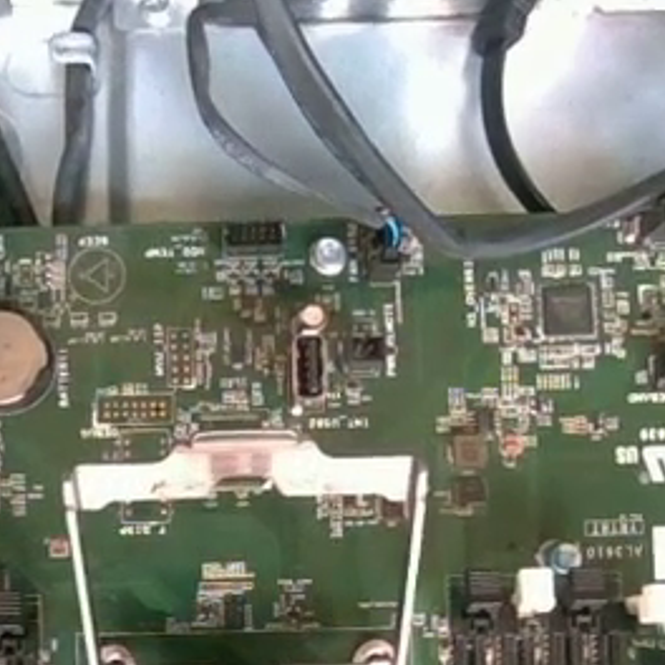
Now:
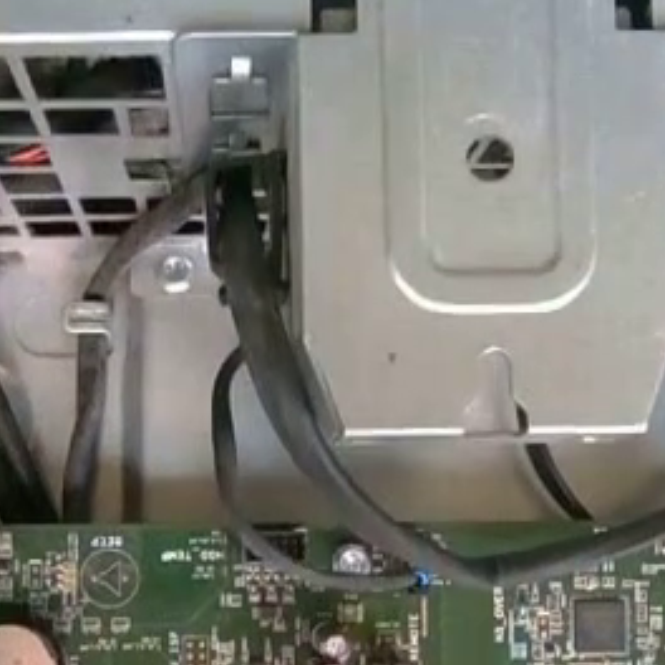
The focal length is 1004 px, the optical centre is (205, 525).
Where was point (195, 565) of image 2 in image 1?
[178, 261]
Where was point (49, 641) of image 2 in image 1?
[38, 330]
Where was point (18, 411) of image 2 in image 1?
[11, 148]
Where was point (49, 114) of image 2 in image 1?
out of view
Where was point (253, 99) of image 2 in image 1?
out of view
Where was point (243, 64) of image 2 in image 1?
out of view
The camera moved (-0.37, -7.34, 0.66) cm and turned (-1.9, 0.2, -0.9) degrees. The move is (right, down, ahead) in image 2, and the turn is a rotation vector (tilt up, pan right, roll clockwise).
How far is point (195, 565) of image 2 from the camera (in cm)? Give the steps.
Same point in image 1: (178, 261)
Lens distortion: small
With the camera's turn undone = (178, 261) rotated by (1.9, -0.2, 0.9) degrees = (179, 225)
Disparity in y = 225 - 565 = -340 px
Pixels from centre = 225 - 525 = -300 px
Depth = (focal length * move down - pixels from centre * move ahead) / disparity = (1004 * (-7.34) - (-300) * 0.66) / (-340) = (-7369.36 - (-198)) / (-340) = -7171.36 / (-340) = 21.1 cm
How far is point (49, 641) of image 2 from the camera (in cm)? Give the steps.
Same point in image 1: (38, 330)
Lens distortion: small
With the camera's turn undone = (38, 330) rotated by (1.9, -0.2, 0.9) degrees = (37, 292)
Disparity in y = 292 - 641 = -349 px
Pixels from centre = 292 - 525 = -233 px
Depth = (focal length * move down - pixels from centre * move ahead) / disparity = (1004 * (-7.34) - (-233) * 0.66) / (-349) = (-7369.36 - (-153.78)) / (-349) = -7215.58 / (-349) = 20.7 cm
